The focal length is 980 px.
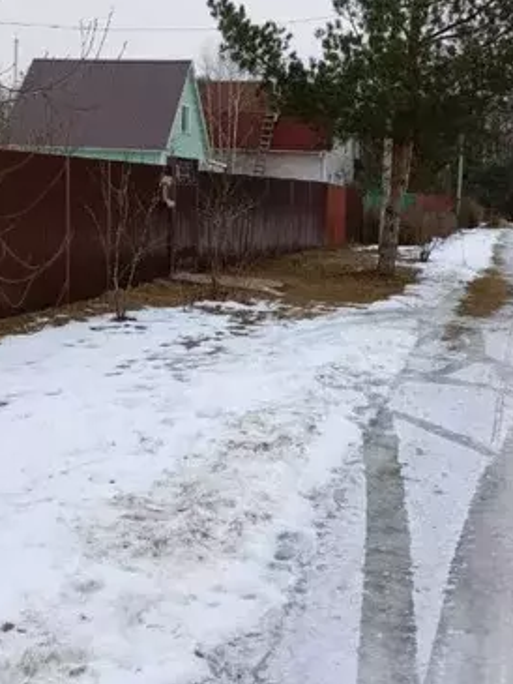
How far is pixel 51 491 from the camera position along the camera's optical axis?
5.19 metres

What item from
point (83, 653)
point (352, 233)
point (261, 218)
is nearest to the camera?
point (83, 653)

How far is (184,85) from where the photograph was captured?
3351 centimetres

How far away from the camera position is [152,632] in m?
3.84

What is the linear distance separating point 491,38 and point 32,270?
9005mm

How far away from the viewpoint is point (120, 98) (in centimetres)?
3350

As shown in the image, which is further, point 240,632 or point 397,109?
point 397,109

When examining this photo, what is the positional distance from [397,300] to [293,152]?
27868 millimetres

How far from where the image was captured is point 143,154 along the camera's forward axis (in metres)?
32.4

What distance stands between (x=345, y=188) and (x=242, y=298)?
15288 millimetres

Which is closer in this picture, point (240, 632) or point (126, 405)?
point (240, 632)

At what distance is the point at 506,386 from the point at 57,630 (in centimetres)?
585

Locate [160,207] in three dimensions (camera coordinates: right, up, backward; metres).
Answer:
(-1.49, 2.09, -15.18)

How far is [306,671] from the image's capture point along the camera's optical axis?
3652 mm

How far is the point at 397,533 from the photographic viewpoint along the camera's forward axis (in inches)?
199

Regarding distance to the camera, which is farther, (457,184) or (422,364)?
(457,184)

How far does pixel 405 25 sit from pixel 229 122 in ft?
94.2

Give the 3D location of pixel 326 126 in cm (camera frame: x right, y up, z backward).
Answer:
(125, 382, -1727)

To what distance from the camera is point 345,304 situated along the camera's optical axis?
14.8 meters

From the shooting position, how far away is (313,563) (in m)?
4.63

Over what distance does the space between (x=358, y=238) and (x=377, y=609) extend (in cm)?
2733

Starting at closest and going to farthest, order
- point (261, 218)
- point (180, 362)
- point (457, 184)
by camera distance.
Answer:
point (180, 362) → point (261, 218) → point (457, 184)

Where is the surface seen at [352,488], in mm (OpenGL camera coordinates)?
(561, -843, -5712)
